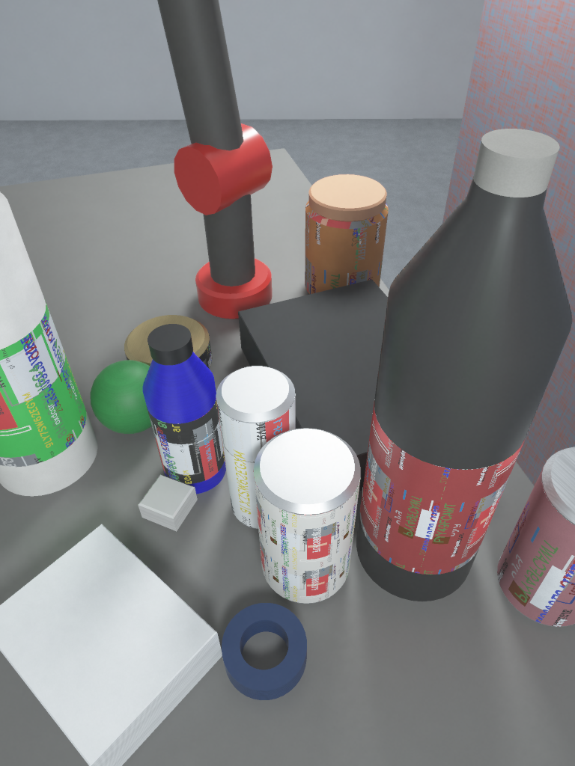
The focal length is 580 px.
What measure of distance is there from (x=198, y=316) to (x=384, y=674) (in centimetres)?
42.1

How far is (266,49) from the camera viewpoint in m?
3.214

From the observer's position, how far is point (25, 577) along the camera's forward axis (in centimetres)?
43.5

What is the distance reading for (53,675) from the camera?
347 millimetres

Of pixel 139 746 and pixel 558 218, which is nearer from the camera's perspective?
pixel 139 746

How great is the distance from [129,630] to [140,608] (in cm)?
1.5

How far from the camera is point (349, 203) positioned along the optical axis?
0.594m

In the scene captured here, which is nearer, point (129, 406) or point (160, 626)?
point (160, 626)

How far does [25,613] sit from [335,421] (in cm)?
26.0

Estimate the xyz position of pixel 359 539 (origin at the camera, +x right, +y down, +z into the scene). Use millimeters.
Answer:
(54, 117, 434)

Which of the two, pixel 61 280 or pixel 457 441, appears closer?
pixel 457 441

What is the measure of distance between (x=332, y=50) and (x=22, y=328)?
3.374 meters

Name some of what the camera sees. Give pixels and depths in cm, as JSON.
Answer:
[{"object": "can", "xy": [250, 427], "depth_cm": 37.3}, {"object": "jar", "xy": [344, 232], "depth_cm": 59.8}]

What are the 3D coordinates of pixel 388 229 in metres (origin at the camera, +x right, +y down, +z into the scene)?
(0.438, -0.670, 2.520)

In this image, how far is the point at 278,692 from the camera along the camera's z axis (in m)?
0.366

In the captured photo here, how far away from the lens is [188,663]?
35.2 cm

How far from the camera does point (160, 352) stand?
39.3 cm

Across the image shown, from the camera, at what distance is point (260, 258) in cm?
74.8
